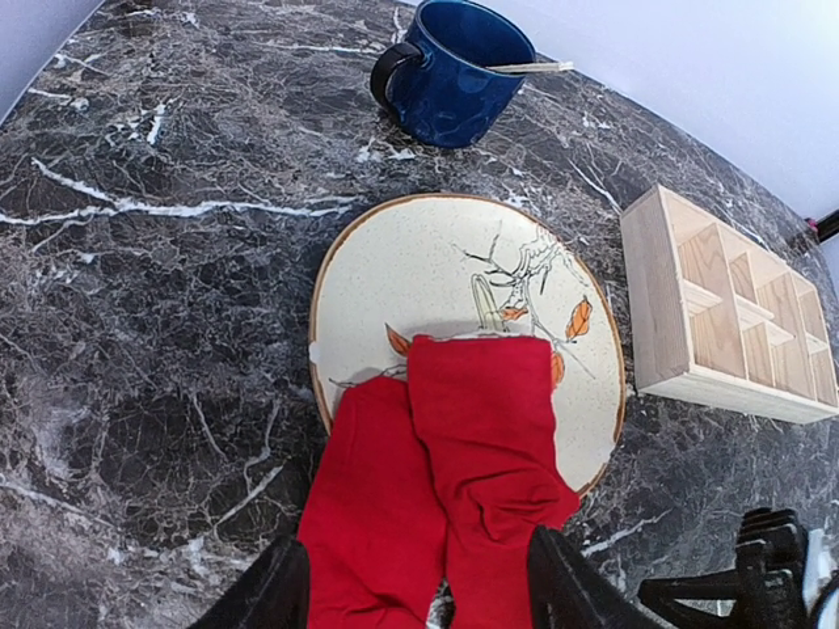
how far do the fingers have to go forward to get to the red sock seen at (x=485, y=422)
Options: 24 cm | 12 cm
12 cm
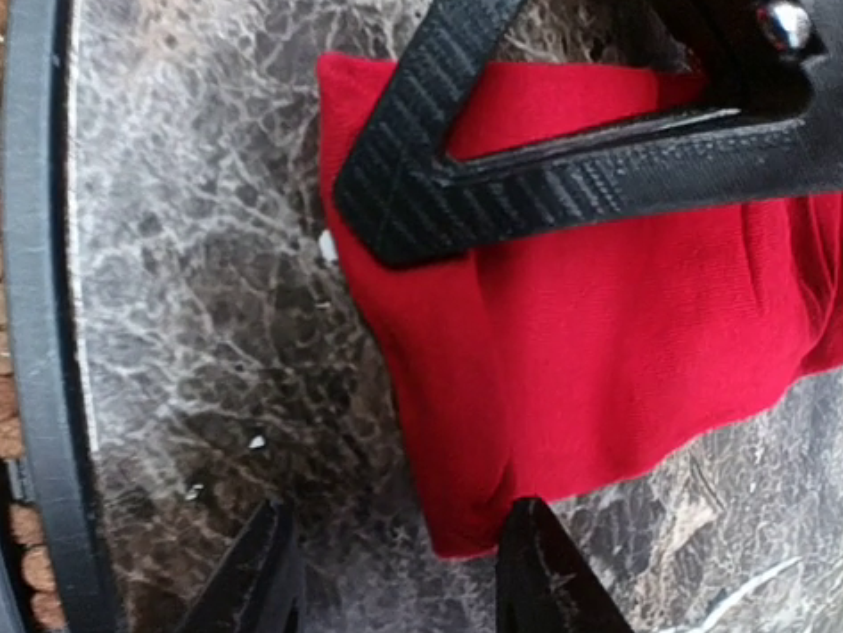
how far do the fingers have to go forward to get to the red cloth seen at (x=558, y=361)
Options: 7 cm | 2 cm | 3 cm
3 cm
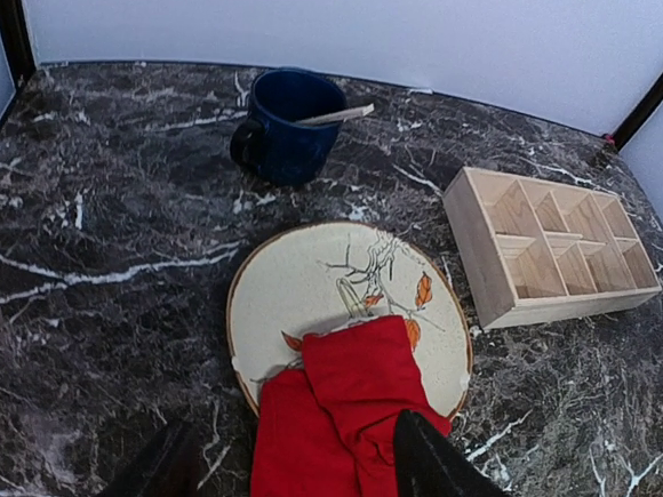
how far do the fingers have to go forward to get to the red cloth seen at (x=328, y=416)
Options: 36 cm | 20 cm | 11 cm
11 cm
